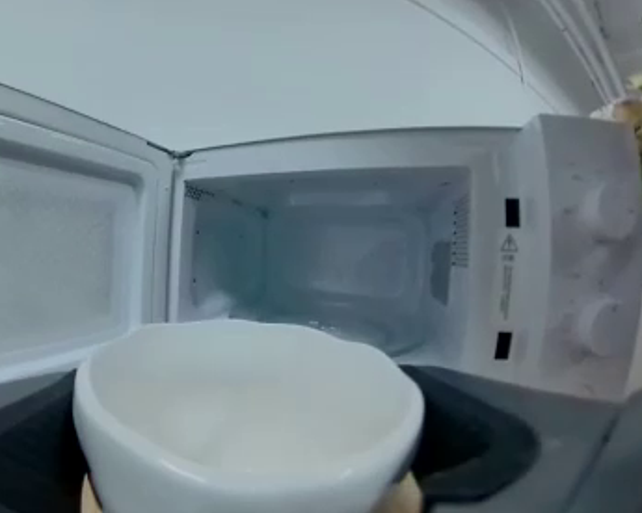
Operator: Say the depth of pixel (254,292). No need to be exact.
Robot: ~0.49 m
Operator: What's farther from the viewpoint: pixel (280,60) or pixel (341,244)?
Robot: pixel (280,60)
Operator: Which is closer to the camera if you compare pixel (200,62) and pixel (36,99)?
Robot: pixel (36,99)
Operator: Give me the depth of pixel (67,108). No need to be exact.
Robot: ~0.14 m
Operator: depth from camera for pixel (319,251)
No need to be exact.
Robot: ~0.53 m
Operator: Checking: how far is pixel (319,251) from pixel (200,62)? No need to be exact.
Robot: ~0.65 m
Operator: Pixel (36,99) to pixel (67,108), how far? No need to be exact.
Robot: ~0.03 m
